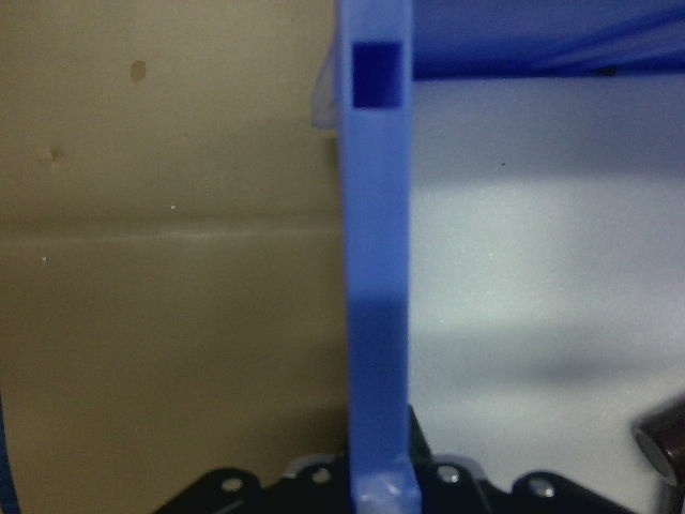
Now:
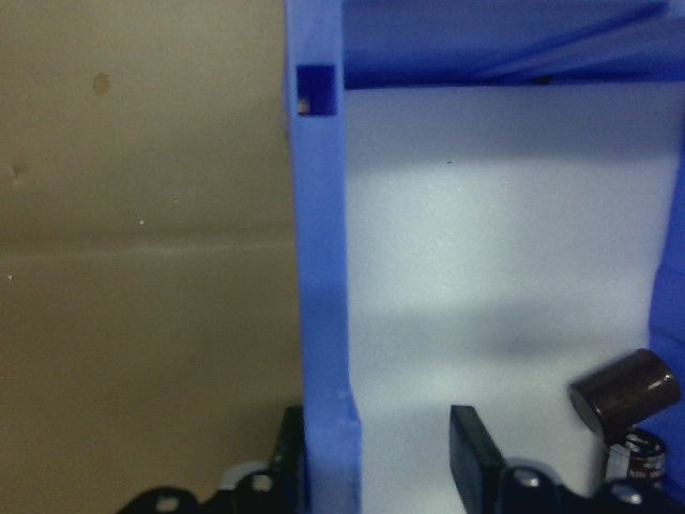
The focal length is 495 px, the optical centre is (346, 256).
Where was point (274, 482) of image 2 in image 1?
on the gripper
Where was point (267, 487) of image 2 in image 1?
on the gripper
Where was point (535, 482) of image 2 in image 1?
on the gripper
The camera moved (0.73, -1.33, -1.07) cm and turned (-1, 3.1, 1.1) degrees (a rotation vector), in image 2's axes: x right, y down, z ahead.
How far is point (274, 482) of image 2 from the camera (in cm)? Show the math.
In image 1: it moves with the camera, so can't triangulate
Depth by eye ~ 11.2 cm
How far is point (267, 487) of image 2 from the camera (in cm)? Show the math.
In image 1: it moves with the camera, so can't triangulate
Depth by eye ~ 11.0 cm
